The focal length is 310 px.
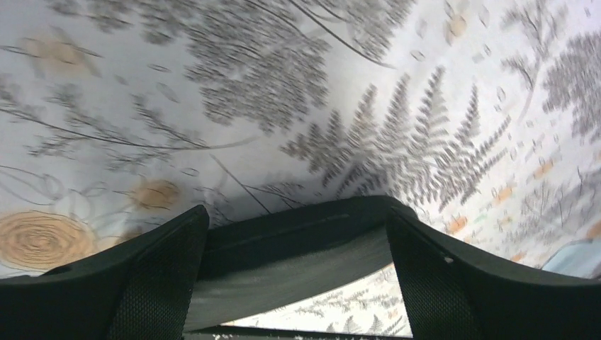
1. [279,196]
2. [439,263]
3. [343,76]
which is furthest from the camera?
[279,196]

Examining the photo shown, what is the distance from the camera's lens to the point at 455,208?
22.8cm

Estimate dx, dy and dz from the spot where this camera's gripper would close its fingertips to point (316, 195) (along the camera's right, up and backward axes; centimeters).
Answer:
(1.0, 0.6, -2.7)

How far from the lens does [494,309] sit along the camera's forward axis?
6.7 cm

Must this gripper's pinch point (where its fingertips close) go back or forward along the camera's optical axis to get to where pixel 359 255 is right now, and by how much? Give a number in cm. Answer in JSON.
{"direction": "forward", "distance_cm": 2.1}

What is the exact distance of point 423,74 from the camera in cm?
14.9

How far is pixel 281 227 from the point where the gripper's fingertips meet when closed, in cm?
1.4

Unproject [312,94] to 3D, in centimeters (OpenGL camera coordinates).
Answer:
(0.5, 3.6, -13.8)

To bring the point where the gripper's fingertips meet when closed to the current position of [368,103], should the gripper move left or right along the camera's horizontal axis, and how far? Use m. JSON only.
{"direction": "right", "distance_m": 0.035}

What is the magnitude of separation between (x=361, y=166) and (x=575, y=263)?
0.394 meters

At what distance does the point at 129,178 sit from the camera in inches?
5.33

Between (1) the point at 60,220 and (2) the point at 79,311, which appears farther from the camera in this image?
(1) the point at 60,220

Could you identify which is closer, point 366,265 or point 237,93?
point 237,93

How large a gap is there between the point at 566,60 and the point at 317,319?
255 millimetres

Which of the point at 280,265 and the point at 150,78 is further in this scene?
the point at 280,265

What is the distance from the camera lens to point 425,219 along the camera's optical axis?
225mm

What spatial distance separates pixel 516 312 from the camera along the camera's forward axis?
6.0cm

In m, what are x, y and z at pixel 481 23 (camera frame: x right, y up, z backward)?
(0.084, 0.070, -0.142)

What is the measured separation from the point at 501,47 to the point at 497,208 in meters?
0.143

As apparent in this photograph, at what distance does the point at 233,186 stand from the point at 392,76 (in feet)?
0.312

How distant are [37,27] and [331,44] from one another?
10.1 centimetres

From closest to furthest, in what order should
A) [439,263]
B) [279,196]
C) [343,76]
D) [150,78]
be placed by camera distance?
[439,263], [150,78], [343,76], [279,196]

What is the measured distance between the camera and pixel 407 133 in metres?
0.169

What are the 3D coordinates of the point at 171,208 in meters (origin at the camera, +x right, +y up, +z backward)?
(-0.065, -0.018, -0.152)

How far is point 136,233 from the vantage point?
154 millimetres

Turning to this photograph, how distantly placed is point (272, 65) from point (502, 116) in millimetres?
147

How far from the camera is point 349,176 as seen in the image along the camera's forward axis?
17.5cm
